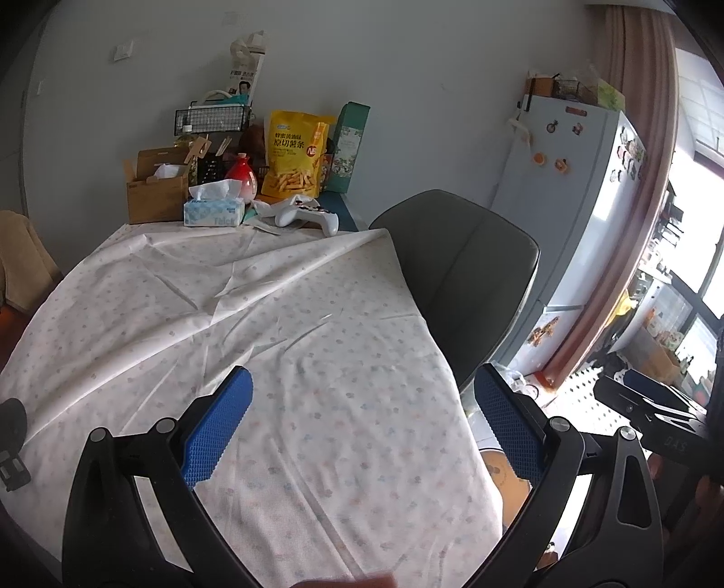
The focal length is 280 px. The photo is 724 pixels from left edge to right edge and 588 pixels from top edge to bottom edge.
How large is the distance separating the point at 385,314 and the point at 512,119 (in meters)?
1.155

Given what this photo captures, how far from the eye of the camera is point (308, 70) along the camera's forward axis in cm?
76.7

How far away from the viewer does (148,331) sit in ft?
0.924

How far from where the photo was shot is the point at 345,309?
42.9 centimetres

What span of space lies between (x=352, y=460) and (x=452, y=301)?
477 millimetres

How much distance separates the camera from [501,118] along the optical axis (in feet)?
3.177

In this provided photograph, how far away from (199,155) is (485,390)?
0.707 m

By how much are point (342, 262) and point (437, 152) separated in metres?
0.807

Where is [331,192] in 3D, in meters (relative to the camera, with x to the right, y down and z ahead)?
(-0.111, -0.364, 0.987)

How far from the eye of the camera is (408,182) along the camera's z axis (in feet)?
3.622

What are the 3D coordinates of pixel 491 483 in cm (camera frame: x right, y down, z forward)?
(14.7, 21.9, 23.3)

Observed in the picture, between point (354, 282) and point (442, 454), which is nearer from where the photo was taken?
point (442, 454)

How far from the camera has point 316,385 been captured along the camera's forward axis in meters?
0.302

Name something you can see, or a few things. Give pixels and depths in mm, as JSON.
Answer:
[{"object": "tablecloth", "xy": [254, 324], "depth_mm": 357}]

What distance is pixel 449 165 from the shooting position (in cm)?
108.6

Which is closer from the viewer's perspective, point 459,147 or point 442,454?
point 442,454

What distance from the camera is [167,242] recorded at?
46.1 centimetres

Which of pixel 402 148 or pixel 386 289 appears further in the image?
pixel 402 148
